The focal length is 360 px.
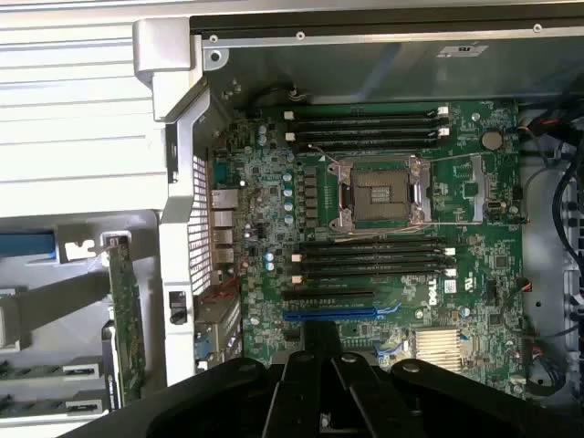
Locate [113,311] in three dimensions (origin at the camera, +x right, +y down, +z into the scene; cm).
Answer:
(-14.8, 7.4, 29.6)

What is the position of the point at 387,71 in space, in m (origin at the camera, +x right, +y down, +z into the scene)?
(0.075, -0.119, 0.280)

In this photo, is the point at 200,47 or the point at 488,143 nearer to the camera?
the point at 200,47

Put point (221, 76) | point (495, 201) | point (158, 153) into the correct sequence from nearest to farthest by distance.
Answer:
point (221, 76) < point (495, 201) < point (158, 153)

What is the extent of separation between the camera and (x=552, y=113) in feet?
1.15

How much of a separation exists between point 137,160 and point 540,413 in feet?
1.27

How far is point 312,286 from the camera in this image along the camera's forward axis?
0.36 metres

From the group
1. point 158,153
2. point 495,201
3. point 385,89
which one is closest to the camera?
point 385,89

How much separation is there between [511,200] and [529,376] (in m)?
0.18

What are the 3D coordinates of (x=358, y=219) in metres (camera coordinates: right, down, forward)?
(0.066, -0.004, 0.355)

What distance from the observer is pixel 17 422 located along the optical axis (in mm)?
385

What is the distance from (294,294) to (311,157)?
0.14 metres

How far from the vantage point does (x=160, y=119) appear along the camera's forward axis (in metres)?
0.21

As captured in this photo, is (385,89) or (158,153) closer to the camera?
(385,89)

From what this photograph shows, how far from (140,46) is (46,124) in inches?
9.66

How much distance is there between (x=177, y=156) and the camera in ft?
0.73

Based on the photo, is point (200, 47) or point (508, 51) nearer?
point (200, 47)

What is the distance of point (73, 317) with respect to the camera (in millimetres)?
371

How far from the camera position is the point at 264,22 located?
0.21m

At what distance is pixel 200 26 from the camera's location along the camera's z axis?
0.21 m

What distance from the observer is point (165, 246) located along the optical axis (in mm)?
208

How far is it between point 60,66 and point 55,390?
1.127 ft

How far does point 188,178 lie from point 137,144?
0.636ft
